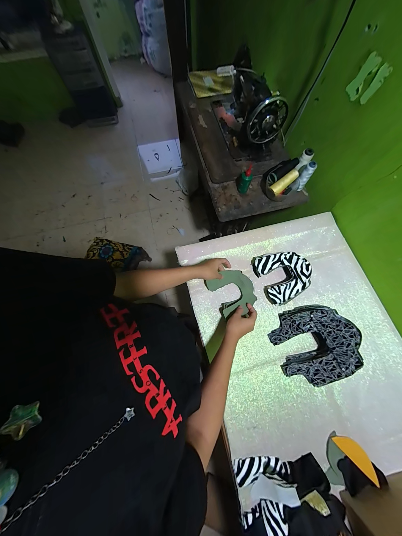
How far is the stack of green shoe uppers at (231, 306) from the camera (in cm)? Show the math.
Edges: (222, 271), (246, 314)
Physical size ~ 16.1 cm
Apparent size = sqrt((246 - 222)**2 + (314 - 271)**2) = 49 px
Focal length ~ 170 px
Distance = focal length * physical size / apparent size = 170 * 16.1 / 49 = 55.9 cm
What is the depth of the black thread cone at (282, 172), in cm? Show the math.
Edges: (265, 181), (298, 158)
Physical size ~ 15.2 cm
Apparent size = sqrt((298 - 265)**2 + (181 - 158)**2) = 40 px
Distance = focal length * physical size / apparent size = 170 * 15.2 / 40 = 64.6 cm
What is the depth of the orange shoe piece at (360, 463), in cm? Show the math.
Edges: (330, 436), (380, 486)
Physical size ~ 18.0 cm
Apparent size = sqrt((380 - 330)**2 + (486 - 436)**2) = 71 px
Distance = focal length * physical size / apparent size = 170 * 18.0 / 71 = 43.1 cm
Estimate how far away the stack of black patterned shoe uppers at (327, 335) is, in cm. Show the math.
Edges: (267, 336), (362, 336)
Physical size ~ 26.8 cm
Apparent size = 362 - 267 = 95 px
Distance = focal length * physical size / apparent size = 170 * 26.8 / 95 = 48.0 cm
